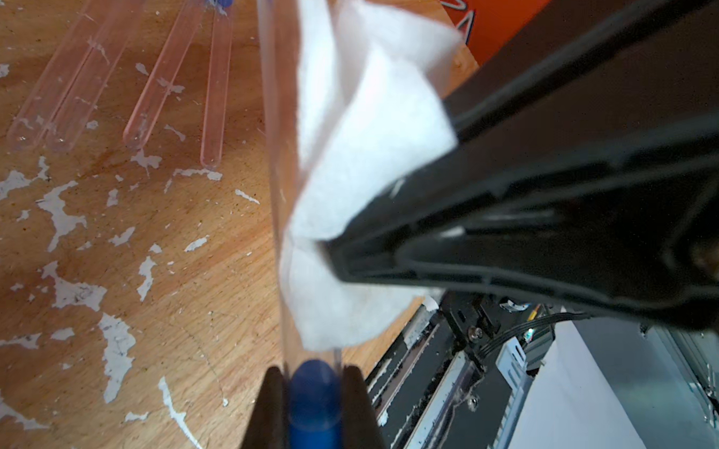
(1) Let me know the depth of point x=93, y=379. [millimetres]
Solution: 169 mm
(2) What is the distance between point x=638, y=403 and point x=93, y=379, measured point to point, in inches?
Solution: 24.2 in
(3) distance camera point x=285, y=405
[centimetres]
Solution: 8.4 cm
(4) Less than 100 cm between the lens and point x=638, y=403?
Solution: Yep
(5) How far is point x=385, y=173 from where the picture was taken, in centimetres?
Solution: 6.7 cm
